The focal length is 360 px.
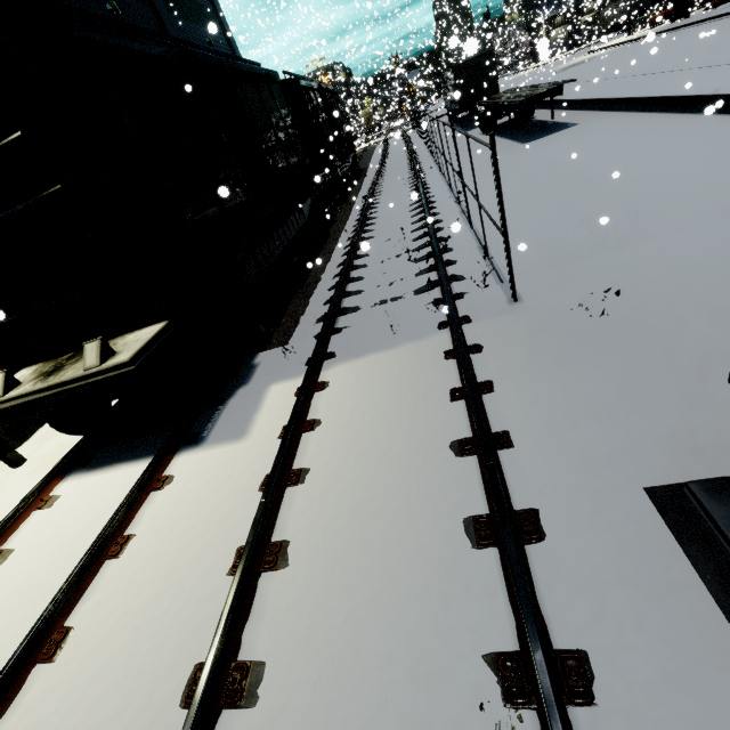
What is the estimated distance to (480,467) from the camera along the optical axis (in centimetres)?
311

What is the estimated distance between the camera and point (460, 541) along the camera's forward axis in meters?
2.68

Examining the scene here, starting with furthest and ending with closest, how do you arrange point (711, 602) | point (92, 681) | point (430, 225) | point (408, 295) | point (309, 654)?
point (430, 225) > point (408, 295) > point (92, 681) > point (309, 654) > point (711, 602)

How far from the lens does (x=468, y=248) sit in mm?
7336

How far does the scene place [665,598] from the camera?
2.04 metres

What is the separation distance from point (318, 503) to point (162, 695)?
1.67m

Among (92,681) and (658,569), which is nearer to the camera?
(658,569)

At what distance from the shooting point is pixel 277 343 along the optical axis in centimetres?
699

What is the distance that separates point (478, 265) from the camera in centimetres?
655

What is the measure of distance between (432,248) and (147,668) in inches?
300

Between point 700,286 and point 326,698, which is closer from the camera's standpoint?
point 326,698

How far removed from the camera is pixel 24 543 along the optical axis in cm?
454

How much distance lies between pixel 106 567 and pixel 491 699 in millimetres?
3758

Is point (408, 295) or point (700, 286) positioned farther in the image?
point (408, 295)

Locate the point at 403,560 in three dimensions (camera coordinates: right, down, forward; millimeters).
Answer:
(284, 1455, 2715)

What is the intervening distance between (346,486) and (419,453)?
0.76 m

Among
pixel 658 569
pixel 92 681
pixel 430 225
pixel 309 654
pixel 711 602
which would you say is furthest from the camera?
pixel 430 225

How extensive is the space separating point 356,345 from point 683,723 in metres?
4.69

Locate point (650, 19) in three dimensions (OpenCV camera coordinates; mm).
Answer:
(29992, -36217, 38312)

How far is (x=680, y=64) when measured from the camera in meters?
16.7

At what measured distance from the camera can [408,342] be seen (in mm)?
5129

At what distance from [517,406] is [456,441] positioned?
27.2 inches

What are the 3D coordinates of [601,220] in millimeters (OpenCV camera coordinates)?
(2321, -1415, 3580)
